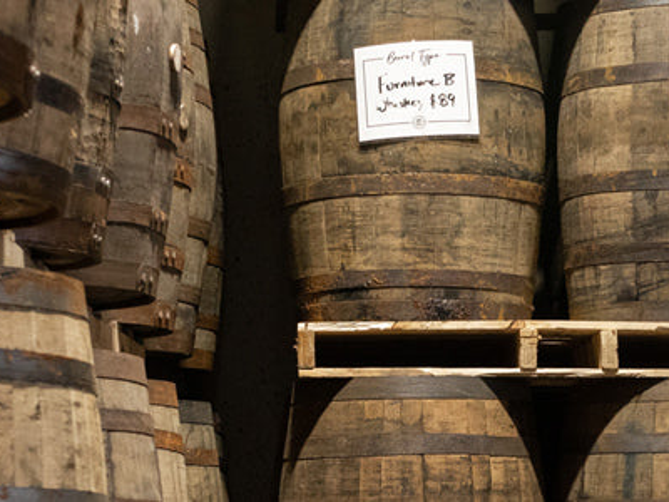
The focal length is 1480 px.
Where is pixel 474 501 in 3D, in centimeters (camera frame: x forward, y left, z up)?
(537, -50, -89)

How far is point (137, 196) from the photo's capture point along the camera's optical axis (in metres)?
4.07

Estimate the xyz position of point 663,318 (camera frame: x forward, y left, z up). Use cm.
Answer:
(567, -122, -25)

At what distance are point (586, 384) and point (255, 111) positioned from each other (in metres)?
2.42

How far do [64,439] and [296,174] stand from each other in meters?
3.65

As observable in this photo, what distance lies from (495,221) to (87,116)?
292 cm

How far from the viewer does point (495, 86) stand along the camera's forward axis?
5.82 meters

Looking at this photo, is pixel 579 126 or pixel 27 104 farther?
pixel 579 126

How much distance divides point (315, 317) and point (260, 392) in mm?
1432

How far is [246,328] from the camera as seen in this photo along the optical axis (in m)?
7.35

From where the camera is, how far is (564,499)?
570 centimetres

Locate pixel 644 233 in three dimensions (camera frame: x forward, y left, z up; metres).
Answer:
(5.74, -1.17, 0.07)

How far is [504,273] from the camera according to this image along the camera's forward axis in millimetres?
5819

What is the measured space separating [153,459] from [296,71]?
270 centimetres

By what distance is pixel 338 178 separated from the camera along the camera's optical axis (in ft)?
19.1

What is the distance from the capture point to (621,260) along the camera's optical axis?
5.76 metres

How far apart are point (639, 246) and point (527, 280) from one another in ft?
1.51

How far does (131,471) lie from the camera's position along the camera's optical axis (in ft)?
11.4

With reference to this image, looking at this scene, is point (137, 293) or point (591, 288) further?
point (591, 288)

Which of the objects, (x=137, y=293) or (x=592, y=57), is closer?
(x=137, y=293)

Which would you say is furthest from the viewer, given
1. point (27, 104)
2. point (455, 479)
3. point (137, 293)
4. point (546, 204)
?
point (546, 204)

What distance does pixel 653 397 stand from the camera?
218 inches

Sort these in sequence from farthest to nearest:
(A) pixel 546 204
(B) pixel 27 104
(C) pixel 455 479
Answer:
(A) pixel 546 204, (C) pixel 455 479, (B) pixel 27 104
